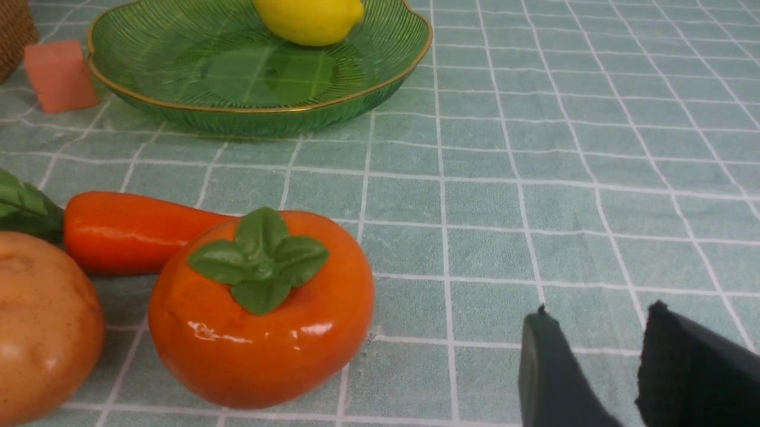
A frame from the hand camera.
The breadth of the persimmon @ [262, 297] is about 0.088 meters.
